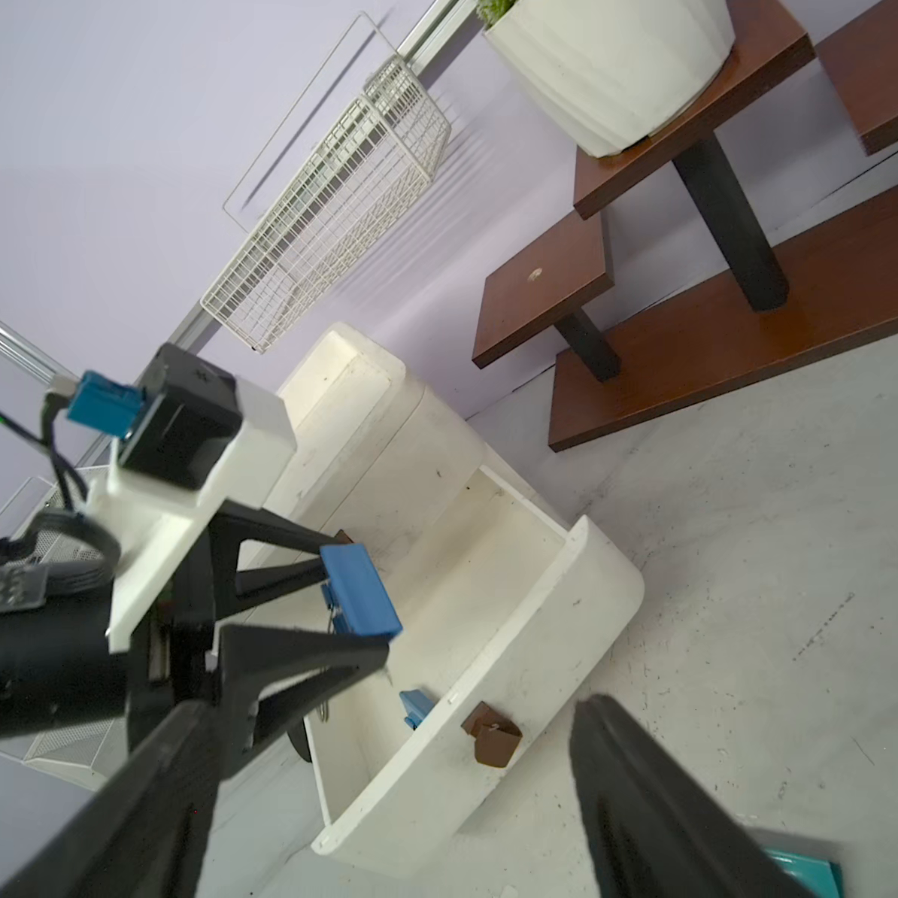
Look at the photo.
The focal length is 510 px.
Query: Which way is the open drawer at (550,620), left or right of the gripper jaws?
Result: Right.
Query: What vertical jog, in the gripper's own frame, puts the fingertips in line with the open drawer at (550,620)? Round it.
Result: Down 6 inches.
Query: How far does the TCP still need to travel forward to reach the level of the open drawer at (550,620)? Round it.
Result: 7 inches.
